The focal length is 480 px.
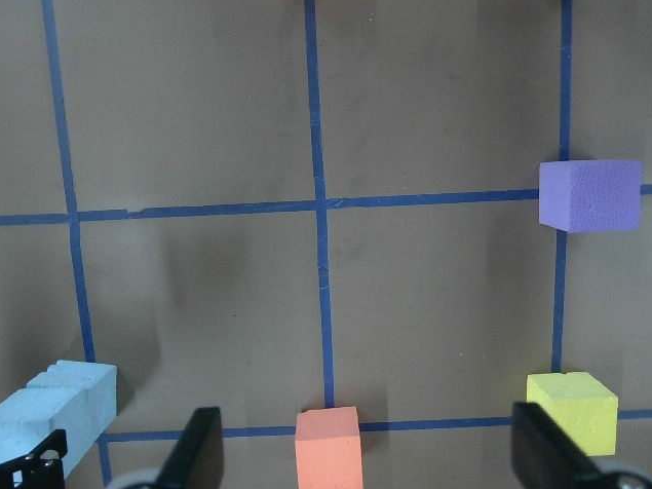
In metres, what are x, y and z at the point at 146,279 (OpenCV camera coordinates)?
(-0.182, 0.036, 0.484)

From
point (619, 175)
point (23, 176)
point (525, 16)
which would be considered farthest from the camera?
point (23, 176)

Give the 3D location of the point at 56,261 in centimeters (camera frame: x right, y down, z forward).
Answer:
(-27.1, 1.7, 48.2)

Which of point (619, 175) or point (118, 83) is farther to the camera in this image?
point (118, 83)

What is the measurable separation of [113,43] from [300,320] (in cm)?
31.9

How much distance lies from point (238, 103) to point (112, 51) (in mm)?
126

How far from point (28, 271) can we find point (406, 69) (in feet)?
1.392

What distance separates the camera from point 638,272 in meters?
0.479

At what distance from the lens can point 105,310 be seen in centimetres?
49.0

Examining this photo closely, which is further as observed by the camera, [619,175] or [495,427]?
[495,427]

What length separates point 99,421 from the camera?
1.519 feet

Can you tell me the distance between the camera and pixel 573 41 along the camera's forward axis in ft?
1.450

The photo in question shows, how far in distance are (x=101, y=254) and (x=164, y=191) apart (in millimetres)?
92

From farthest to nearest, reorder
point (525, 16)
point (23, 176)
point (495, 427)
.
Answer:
point (495, 427)
point (23, 176)
point (525, 16)

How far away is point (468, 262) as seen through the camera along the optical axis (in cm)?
47.8

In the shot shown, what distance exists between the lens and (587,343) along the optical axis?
1.615 ft

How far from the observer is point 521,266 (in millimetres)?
479

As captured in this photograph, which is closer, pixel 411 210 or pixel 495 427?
pixel 411 210

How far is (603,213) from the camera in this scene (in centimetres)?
40.6

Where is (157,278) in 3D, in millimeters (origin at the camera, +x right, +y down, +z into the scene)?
(-170, 35, 484)

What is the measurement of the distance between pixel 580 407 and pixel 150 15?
0.539 meters

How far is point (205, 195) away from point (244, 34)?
0.155 meters

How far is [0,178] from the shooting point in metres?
0.468
